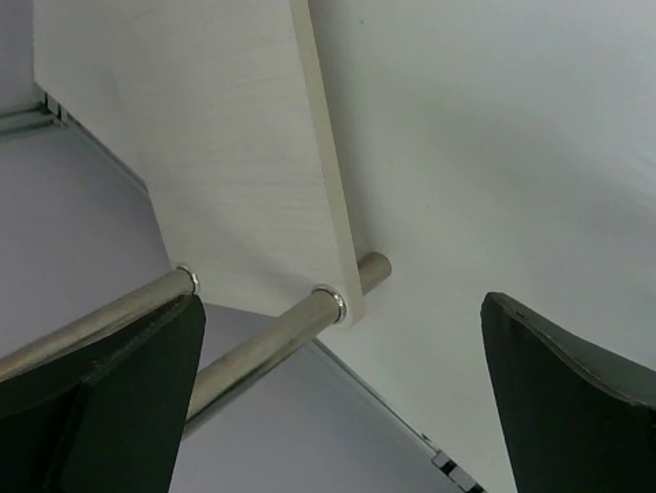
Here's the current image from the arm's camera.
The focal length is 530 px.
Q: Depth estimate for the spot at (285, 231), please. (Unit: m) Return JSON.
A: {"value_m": 0.371}
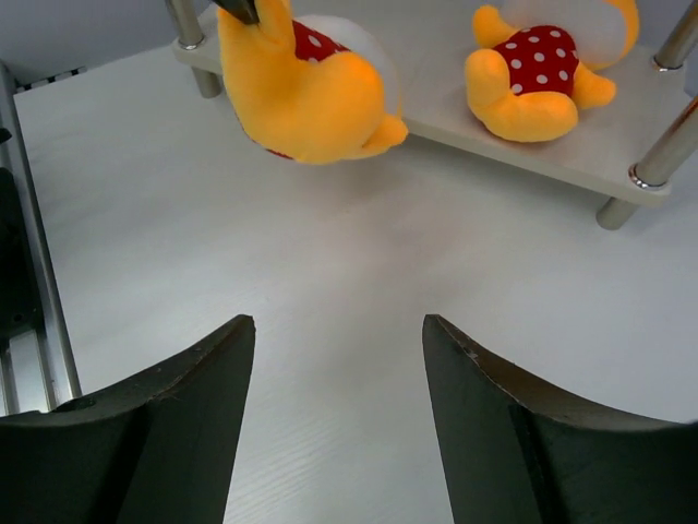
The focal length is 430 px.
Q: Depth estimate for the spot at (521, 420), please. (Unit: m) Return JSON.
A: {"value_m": 0.069}
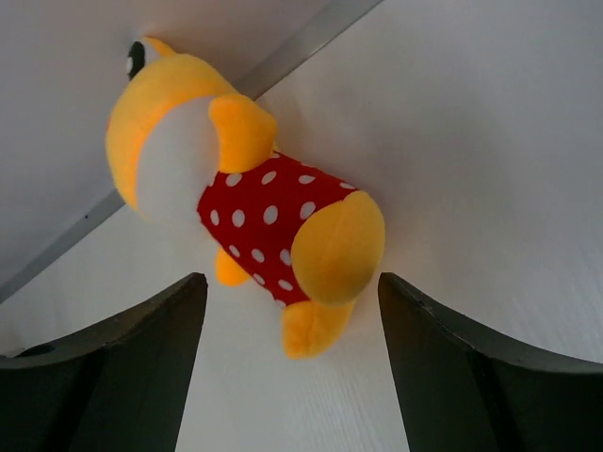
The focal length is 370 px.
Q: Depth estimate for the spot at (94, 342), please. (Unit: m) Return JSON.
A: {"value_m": 0.078}
